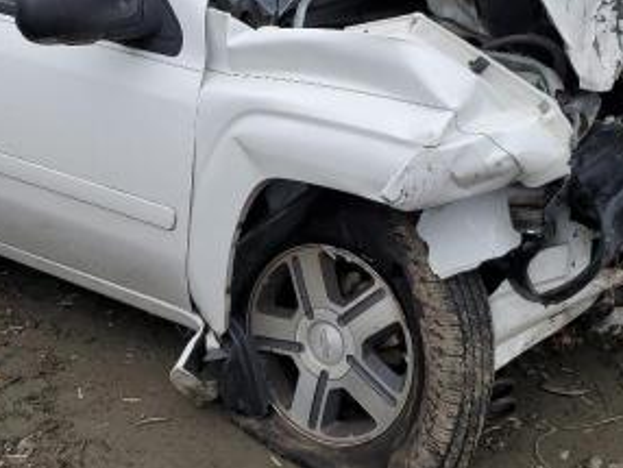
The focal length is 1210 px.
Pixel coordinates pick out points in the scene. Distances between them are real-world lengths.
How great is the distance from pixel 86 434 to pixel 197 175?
897mm

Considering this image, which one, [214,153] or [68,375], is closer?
[214,153]

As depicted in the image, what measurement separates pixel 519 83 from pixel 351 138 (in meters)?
0.46

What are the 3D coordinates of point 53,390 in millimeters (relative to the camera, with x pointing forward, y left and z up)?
(3774, 808, -489)

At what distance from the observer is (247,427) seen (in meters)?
3.50

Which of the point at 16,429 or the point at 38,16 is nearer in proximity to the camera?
the point at 38,16

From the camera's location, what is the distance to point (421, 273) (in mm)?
2987

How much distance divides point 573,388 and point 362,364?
2.97 ft

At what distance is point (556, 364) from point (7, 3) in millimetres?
2068

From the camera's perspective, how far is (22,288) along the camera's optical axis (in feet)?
14.5

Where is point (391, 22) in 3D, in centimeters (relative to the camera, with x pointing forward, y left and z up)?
(311, -21, 55)

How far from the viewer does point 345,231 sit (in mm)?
3122

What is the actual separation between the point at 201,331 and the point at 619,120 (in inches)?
50.1

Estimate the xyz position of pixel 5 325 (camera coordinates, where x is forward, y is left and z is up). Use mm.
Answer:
(4165, 1063, -318)

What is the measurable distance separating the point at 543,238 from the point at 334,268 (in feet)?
1.83

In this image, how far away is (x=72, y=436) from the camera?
11.6 ft

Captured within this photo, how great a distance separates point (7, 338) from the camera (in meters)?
4.08

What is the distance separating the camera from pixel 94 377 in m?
3.85

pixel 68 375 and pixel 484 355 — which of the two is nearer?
pixel 484 355

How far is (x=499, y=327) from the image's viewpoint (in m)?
3.15

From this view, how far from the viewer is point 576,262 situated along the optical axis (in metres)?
3.21
